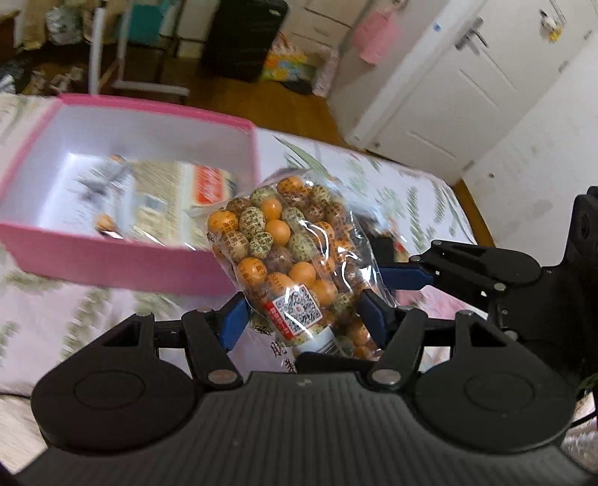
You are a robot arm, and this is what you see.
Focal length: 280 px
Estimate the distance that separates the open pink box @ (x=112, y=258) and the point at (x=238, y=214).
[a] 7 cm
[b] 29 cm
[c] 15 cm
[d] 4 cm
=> c
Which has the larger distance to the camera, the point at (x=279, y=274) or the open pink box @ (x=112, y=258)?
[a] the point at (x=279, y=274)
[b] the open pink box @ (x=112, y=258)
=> b
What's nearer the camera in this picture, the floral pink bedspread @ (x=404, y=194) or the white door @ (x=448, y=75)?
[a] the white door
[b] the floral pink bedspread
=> b
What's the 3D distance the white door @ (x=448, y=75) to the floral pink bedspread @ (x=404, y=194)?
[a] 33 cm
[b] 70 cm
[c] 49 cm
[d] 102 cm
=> d
